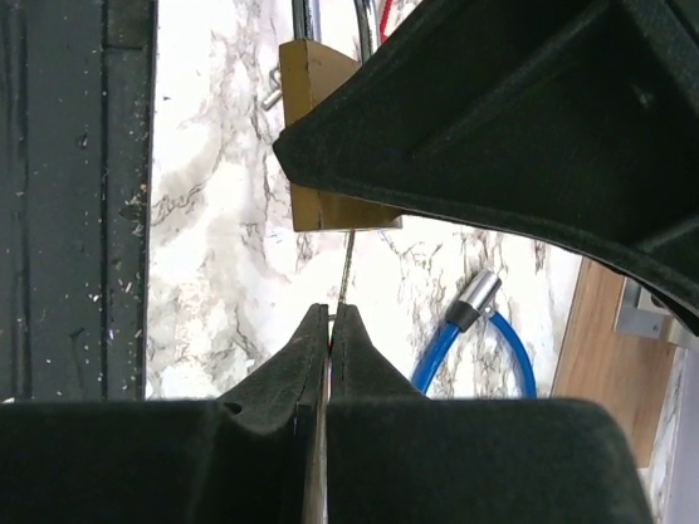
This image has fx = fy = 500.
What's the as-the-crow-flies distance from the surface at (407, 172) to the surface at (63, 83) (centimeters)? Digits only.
26.9
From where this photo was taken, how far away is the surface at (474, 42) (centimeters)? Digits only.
10.0
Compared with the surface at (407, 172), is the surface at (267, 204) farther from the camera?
yes
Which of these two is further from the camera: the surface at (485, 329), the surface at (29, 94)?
surface at (485, 329)
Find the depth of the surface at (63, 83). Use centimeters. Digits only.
28.8
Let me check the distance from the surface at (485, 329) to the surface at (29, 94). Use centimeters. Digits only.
41.3
